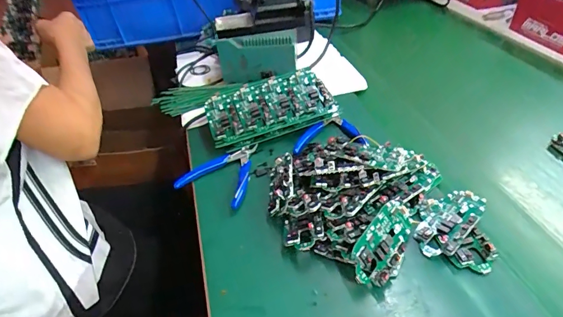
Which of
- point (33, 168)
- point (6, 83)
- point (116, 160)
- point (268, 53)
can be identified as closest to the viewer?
point (6, 83)

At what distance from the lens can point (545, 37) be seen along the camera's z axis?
0.742 m

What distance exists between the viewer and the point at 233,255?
0.420 m

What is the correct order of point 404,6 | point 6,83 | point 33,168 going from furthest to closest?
point 404,6 → point 33,168 → point 6,83

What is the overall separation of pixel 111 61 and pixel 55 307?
3.409ft

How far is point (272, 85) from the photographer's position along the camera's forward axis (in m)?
0.603

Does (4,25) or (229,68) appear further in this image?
(4,25)

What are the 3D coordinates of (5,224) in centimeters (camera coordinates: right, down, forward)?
(-38.3, 9.2, 50.7)

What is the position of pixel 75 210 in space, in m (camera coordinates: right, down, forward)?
(-0.338, 0.086, 0.598)

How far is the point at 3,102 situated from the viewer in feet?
1.501

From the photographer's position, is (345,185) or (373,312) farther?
(345,185)

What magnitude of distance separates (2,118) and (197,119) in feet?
0.866

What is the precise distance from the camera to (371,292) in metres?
0.374

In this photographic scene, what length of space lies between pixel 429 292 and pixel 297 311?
0.427ft

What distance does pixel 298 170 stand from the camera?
1.550 feet

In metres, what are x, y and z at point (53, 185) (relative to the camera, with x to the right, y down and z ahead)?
(-0.361, 0.043, 0.579)

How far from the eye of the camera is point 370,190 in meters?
0.422

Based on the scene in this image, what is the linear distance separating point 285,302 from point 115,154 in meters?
0.710

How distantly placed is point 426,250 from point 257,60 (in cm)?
44.7

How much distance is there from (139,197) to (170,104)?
23.2cm

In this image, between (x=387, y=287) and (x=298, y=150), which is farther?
(x=298, y=150)

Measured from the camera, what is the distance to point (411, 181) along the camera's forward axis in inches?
17.33

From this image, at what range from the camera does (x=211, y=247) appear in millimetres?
437
